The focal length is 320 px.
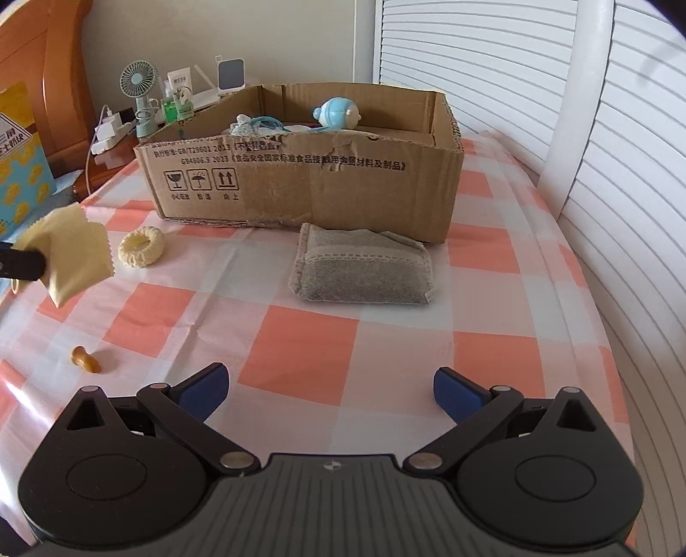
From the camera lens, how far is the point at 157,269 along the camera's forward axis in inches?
8.44

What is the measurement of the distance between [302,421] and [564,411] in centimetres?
11.1

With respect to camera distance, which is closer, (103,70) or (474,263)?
(474,263)

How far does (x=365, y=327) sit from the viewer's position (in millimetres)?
178

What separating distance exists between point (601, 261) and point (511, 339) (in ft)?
0.676

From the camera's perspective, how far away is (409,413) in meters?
0.141

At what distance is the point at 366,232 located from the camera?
0.213 m

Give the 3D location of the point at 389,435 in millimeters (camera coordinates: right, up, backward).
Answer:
(25, -65, -134)

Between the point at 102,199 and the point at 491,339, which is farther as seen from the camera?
the point at 102,199

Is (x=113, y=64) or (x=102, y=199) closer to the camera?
(x=102, y=199)

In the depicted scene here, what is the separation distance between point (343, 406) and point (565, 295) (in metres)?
0.175

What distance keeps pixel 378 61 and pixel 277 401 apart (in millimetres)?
965

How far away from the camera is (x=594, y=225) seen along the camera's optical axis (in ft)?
0.817

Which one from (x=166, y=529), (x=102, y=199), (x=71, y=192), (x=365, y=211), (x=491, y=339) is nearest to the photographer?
(x=166, y=529)

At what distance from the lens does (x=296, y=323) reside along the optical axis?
7.11 inches

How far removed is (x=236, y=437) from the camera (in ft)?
0.440

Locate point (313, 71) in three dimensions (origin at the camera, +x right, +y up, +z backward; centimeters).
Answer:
(-6.4, 67.3, -80.0)

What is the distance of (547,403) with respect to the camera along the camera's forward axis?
3.19 inches

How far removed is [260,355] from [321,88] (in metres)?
0.354

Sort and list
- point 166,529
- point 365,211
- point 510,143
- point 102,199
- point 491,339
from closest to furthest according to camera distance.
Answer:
point 166,529 → point 491,339 → point 365,211 → point 102,199 → point 510,143

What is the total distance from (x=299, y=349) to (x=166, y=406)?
9.5cm

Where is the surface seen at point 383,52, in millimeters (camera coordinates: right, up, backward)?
(139, 685, -709)

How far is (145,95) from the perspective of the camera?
577 millimetres
